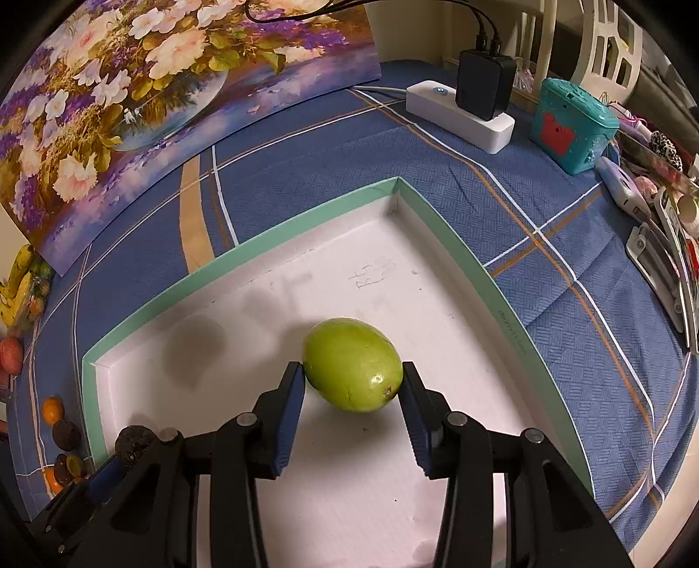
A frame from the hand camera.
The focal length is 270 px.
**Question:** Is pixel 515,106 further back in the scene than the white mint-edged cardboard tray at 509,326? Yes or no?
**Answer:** Yes

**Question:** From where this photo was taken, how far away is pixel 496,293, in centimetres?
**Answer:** 11.9 centimetres

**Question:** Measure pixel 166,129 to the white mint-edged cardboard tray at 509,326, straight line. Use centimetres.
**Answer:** 38.7 centimetres

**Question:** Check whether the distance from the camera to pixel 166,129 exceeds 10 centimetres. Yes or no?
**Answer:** Yes

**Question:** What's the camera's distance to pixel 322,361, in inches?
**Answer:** 4.0 inches

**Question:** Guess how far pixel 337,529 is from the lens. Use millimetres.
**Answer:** 106 millimetres

